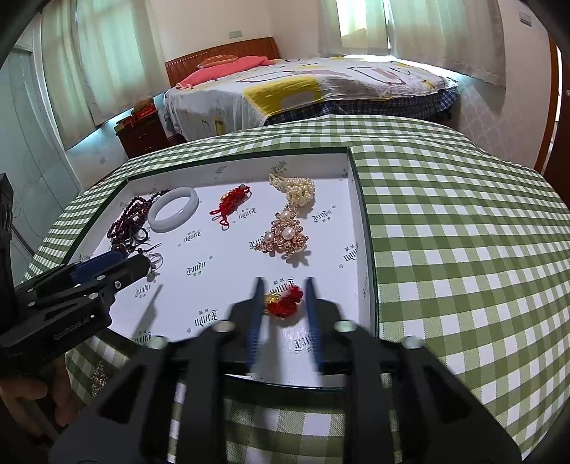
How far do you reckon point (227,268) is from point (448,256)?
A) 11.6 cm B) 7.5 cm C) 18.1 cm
C)
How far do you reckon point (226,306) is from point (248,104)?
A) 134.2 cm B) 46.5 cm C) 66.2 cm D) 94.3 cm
B)
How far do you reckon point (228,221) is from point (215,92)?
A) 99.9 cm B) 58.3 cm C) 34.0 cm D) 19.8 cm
B)
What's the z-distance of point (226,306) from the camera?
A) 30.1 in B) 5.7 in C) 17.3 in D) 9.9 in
B)
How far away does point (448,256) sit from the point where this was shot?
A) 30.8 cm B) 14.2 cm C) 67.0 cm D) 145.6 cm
B)
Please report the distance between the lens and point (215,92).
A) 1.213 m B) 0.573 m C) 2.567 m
B)
